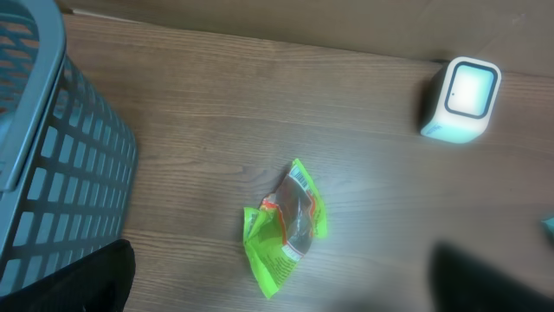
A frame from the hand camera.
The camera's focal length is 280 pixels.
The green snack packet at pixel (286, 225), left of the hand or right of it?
right
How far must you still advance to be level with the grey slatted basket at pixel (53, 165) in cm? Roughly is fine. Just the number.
15
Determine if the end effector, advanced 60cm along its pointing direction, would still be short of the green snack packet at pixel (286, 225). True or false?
false
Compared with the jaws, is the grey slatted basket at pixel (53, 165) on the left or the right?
left
